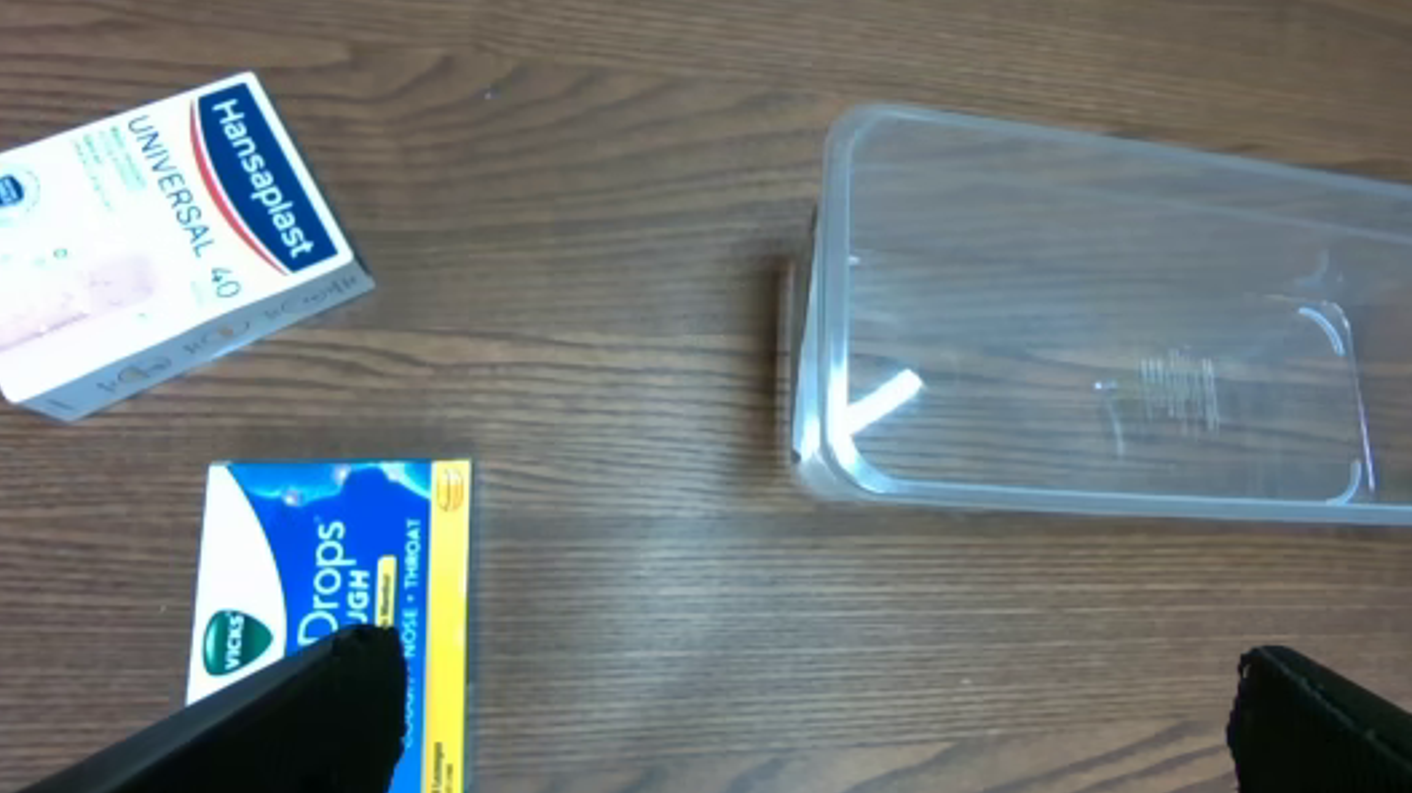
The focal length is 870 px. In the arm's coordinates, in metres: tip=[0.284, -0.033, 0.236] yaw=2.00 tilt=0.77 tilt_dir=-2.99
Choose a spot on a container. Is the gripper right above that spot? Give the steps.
Container: at (1123, 328)
Spot straight below the gripper: (640, 632)
Error right in the picture ≈ 0.216 m
Error up in the picture ≈ 0.138 m
Picture right, in the arm's axes = (cos(yaw), sin(yaw)) = (cos(2.00), sin(2.00)) = (-0.416, 0.909)
Picture up, in the arm's axes = (-sin(yaw), cos(yaw)) = (-0.909, -0.416)
Move = error right × picture right + error up × picture up = 0.216 × (-0.416, 0.909) + 0.138 × (-0.909, -0.416) = (-0.215, 0.139) m
Goal = tip + move = (0.284, -0.033) + (-0.215, 0.139) = (0.069, 0.106) m
Length of the move = √((-0.215)² + 0.139²) = 0.256 m
Lined up (within 0.02 m)? 0.256 ≥ 0.02, so no
